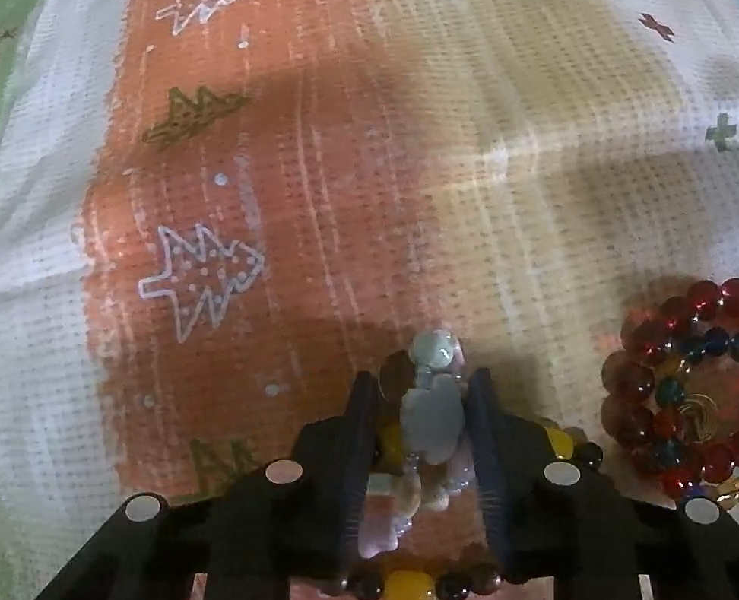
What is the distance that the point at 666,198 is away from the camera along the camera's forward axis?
5.14 inches

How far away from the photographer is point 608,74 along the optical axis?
0.459 feet

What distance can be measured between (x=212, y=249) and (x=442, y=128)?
0.268ft

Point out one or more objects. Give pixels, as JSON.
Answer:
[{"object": "pastel bracelet", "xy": [431, 418]}]

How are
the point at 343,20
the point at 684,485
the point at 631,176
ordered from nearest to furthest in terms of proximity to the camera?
the point at 684,485, the point at 631,176, the point at 343,20

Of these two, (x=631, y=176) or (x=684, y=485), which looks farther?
(x=631, y=176)

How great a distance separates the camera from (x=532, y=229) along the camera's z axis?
134 millimetres

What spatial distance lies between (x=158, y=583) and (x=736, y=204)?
0.194 metres

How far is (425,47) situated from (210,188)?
9.0 cm

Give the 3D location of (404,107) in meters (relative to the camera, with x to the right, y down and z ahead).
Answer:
(0.010, -0.063, 0.143)

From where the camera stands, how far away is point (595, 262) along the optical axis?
0.130 meters

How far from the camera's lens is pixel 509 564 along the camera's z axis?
6.4 centimetres

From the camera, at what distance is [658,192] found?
131mm

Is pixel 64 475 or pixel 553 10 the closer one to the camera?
pixel 64 475

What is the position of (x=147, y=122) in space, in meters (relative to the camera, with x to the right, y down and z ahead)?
(-0.086, -0.065, 0.153)

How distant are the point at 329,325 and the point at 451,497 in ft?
0.196

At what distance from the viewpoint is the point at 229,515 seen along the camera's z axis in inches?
2.79

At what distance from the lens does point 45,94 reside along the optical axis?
0.162m
